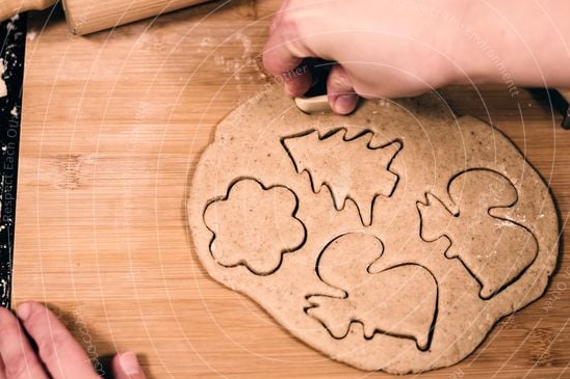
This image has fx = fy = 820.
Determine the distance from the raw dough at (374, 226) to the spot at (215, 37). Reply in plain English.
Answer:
Best guess: 17.1 cm.
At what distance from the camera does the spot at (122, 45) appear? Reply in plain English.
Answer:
The spot at (122, 45) sits about 55.8 cm away.
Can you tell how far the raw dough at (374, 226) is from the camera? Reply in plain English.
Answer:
I'd estimate 54.0 cm.
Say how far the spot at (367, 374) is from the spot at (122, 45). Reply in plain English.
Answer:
Looks like 27.5 cm.
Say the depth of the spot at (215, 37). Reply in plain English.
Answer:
Looks like 56.6 cm.
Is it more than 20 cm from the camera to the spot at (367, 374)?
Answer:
yes
